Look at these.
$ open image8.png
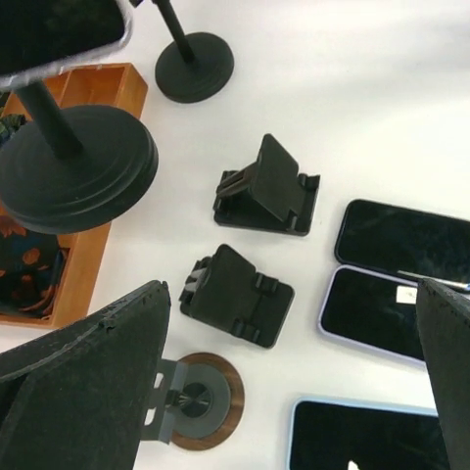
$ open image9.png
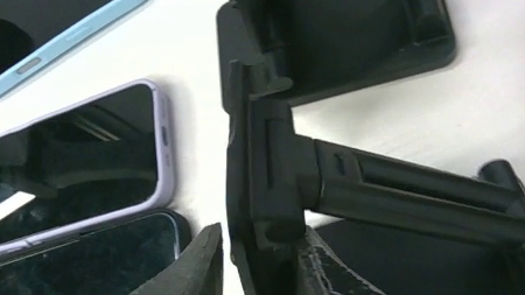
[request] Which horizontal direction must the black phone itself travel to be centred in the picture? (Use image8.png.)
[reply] Left.
